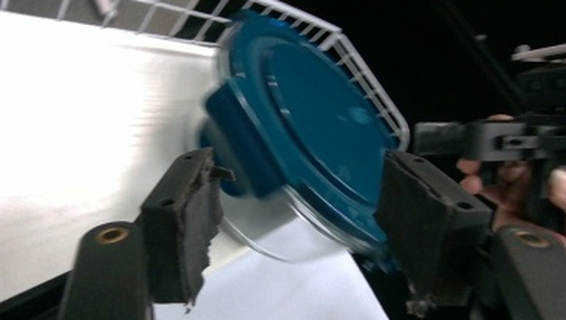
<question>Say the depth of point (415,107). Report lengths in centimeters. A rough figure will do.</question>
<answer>108 cm</answer>
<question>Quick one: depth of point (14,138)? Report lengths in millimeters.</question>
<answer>306 mm</answer>
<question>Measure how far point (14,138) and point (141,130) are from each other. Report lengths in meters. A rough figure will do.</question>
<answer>0.14 m</answer>
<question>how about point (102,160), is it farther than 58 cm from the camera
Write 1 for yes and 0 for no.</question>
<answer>0</answer>
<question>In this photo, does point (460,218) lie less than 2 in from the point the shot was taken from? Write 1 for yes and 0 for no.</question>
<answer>0</answer>
